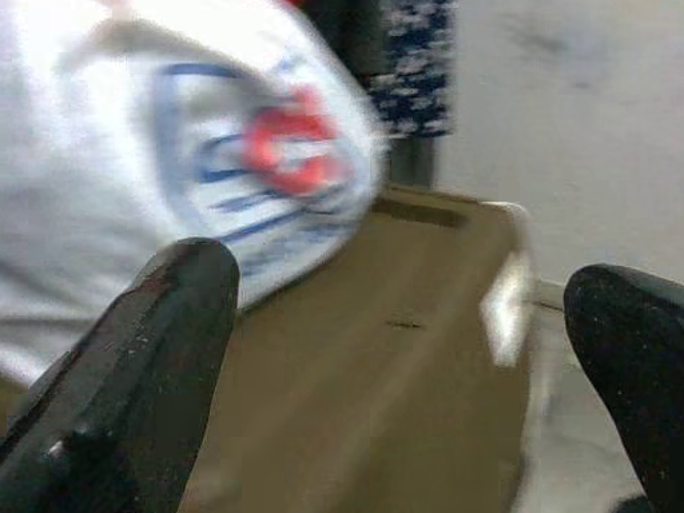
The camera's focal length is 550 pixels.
A string stretched from the spot at (168, 146) to the spot at (428, 318) would measure 172 mm.
The Euclidean distance from the spot at (315, 84) to the spot at (7, 98) measures 181 mm.
From where the picture was taken, the spot at (560, 501) is about 963 mm away.
The spot at (168, 146) appears at a camera distance of 281 mm.
In this image, the depth of the spot at (315, 84) is roughly 364 mm.
The spot at (560, 501) and the spot at (664, 339) are 1054 mm apart.
The camera depth at the spot at (428, 318) is 317 mm.
The camera is separated from the spot at (299, 457) by 233 mm.
